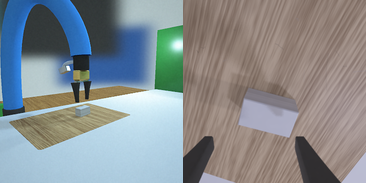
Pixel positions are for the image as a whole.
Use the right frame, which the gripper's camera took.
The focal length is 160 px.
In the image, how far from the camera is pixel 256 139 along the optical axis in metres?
0.203

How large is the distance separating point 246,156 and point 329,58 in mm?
161

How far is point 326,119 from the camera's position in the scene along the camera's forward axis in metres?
0.192

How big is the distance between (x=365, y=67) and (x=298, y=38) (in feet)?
0.250

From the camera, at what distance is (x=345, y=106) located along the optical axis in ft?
0.609

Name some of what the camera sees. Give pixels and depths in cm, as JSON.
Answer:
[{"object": "block", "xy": [268, 112], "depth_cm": 15.3}]

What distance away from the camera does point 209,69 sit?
17.0 cm

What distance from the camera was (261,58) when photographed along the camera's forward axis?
0.545 ft

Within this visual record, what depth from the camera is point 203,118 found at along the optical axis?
192mm

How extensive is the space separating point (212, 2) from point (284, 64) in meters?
0.091

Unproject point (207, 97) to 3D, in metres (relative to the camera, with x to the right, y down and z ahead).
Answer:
(-0.078, 0.006, 0.182)

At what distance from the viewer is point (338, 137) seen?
201 millimetres

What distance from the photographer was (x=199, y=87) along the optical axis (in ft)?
0.583

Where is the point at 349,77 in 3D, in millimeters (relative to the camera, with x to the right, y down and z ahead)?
(79, -14, 174)

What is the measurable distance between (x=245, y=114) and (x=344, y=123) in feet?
0.388
